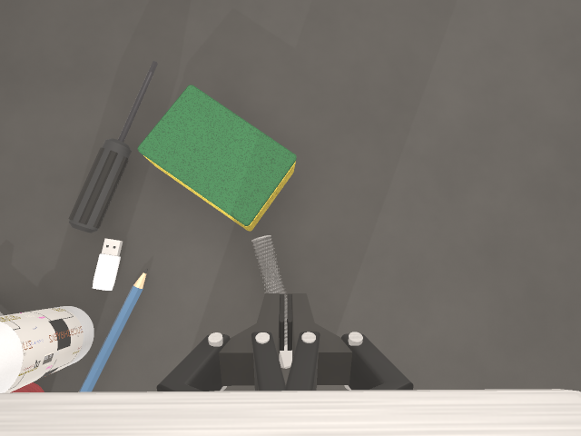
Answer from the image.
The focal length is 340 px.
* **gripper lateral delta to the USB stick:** 5.3 inches left
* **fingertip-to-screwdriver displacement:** 5.3 inches left, 0.7 inches up, 5.4 inches forward
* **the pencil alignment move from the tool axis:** 5.0 inches left, 3.5 inches down
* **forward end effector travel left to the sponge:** 5.1 inches
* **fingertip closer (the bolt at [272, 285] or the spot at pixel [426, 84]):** the bolt at [272, 285]
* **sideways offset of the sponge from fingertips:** 1.9 inches left
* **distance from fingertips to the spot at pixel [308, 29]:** 10.4 inches
